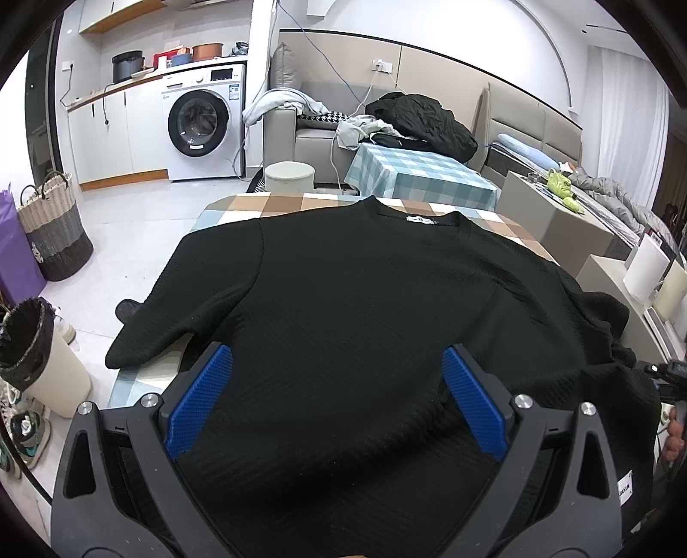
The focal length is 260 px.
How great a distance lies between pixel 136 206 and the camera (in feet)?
5.241

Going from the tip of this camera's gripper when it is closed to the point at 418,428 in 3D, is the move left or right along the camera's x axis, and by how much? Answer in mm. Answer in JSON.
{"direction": "right", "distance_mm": 66}

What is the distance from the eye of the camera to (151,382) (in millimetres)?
206

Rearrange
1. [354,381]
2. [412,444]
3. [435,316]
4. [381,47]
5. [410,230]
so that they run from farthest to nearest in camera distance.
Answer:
[381,47], [410,230], [435,316], [354,381], [412,444]

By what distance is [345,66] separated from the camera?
2102 millimetres

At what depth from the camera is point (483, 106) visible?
2.351m

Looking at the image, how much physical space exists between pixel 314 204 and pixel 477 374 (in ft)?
1.666

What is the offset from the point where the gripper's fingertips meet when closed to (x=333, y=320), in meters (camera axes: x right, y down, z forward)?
(-0.002, 0.019, 0.166)

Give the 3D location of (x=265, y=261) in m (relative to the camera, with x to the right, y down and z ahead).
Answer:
(-0.099, -0.017, 0.366)

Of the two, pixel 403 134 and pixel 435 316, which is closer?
pixel 435 316

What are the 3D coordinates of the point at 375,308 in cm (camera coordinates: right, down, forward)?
(4.8, 4.3, 31.7)

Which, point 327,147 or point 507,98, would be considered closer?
point 327,147

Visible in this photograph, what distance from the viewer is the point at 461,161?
174.9 cm

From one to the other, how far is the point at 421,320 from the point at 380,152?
1.391 meters

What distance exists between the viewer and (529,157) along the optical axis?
205.8cm

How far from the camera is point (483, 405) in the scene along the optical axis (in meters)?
0.075

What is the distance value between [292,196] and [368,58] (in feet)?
8.398

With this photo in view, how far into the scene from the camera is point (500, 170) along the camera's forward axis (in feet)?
7.411

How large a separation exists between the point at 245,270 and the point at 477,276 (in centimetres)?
34.9

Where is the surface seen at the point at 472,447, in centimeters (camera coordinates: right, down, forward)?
(12.6, 16.1, 18.2)

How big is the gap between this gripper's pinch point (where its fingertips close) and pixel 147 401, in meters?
0.092

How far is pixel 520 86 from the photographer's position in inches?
81.47

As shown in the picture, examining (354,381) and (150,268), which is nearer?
(354,381)

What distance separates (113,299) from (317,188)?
5.051 feet

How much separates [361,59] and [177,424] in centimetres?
302.2

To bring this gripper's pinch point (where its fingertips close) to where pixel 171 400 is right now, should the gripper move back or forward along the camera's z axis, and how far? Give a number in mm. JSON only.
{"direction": "back", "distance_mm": 60}

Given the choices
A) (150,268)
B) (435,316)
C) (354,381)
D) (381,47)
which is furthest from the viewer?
(381,47)
